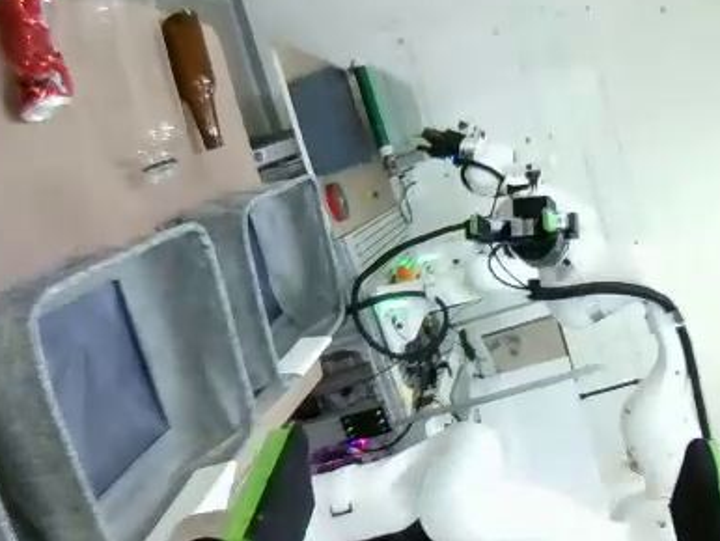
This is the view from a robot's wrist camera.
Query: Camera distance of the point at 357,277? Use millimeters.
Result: 1973 millimeters
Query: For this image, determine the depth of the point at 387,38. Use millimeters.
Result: 3259 millimeters
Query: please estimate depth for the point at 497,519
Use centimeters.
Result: 79.8 centimeters
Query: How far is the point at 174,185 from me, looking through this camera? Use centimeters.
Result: 82.1 centimeters
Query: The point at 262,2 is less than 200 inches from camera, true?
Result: yes
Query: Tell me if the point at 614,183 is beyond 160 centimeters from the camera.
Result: yes
